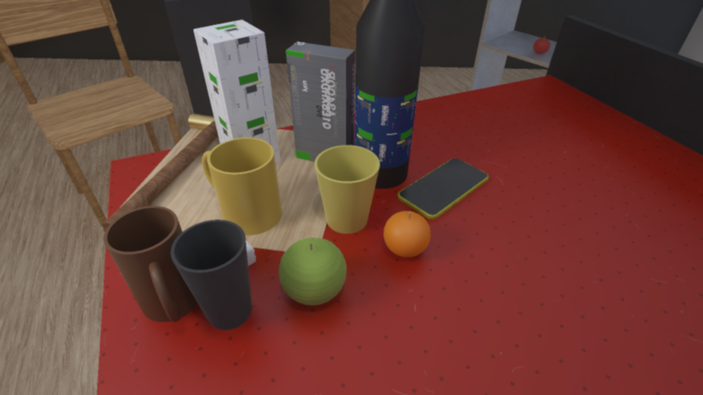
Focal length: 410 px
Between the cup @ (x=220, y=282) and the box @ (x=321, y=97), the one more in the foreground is the cup.
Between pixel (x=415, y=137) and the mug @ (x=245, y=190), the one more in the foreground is the mug @ (x=245, y=190).
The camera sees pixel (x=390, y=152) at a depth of 59.3 centimeters.
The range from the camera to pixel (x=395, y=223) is 50.4 centimeters.
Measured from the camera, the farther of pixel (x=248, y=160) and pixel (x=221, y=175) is pixel (x=248, y=160).
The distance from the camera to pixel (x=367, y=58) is 51.4 centimeters.
